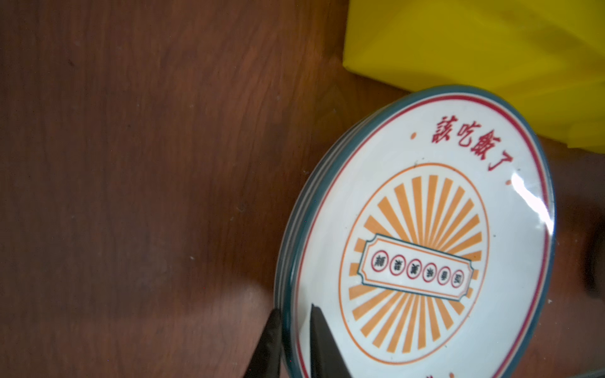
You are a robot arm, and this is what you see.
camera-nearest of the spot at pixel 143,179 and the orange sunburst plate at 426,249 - the spot at pixel 143,179
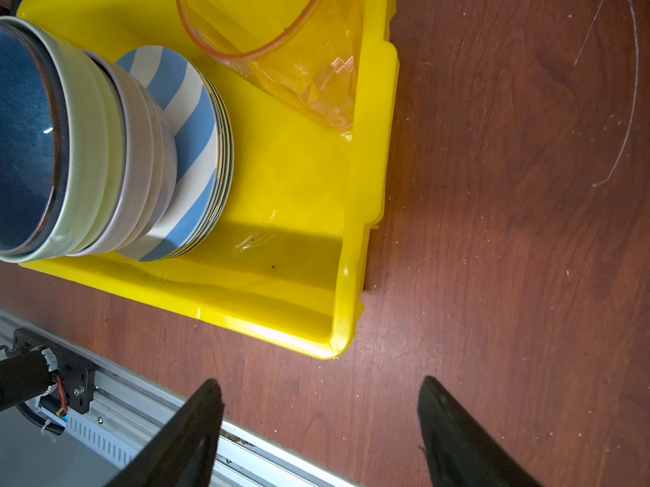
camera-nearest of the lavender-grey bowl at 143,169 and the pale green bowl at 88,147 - the pale green bowl
